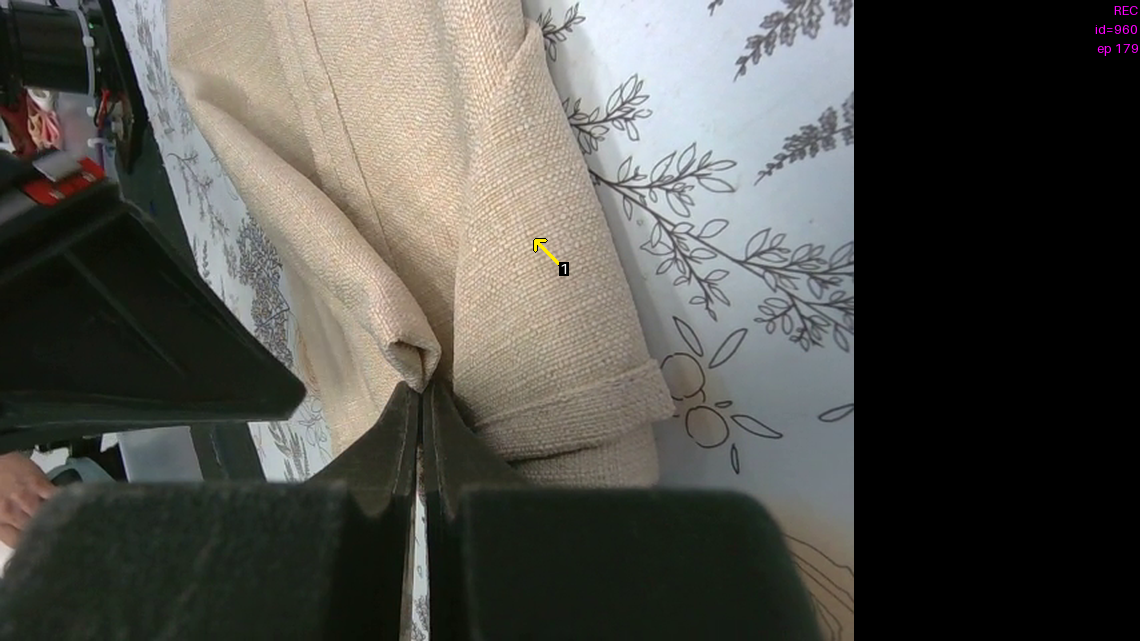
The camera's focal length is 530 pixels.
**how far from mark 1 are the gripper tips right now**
63 millimetres

